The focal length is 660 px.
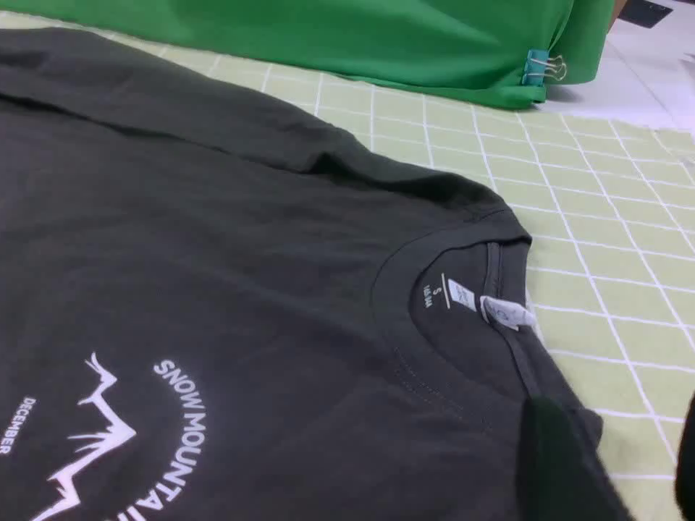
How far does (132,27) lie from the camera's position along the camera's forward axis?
619 mm

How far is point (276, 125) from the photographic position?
508 mm

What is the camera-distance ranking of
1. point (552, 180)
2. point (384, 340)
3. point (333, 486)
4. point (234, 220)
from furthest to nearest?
point (552, 180), point (234, 220), point (384, 340), point (333, 486)

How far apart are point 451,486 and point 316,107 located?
37.2 centimetres

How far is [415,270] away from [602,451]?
5.74 inches

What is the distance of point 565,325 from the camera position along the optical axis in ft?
1.205

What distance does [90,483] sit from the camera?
0.254m

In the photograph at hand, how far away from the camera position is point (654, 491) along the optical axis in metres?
0.282

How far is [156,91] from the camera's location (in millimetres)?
523

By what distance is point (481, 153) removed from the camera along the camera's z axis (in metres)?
0.531

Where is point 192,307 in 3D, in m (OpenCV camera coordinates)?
(-0.079, 0.024, 0.342)

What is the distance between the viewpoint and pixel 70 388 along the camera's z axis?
0.955 ft

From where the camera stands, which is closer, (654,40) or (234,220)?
(234,220)

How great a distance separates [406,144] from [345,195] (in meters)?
0.103

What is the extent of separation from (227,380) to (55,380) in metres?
0.072

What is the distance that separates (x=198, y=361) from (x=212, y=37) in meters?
0.394

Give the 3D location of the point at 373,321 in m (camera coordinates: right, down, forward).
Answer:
(0.014, 0.033, 0.349)

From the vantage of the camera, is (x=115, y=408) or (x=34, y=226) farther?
(x=34, y=226)

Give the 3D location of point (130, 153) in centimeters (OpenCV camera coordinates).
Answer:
(-14.6, -7.2, 45.7)

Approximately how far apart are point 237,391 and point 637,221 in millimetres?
329

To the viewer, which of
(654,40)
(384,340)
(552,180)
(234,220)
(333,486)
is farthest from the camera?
(654,40)

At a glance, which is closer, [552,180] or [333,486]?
[333,486]

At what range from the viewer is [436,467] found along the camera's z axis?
0.910ft
